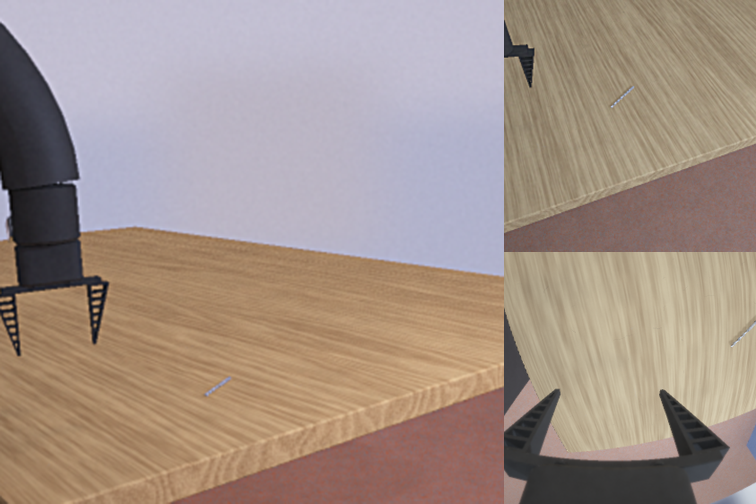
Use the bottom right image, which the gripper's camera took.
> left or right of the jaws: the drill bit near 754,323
right
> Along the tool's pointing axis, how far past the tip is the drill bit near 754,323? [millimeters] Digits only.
77
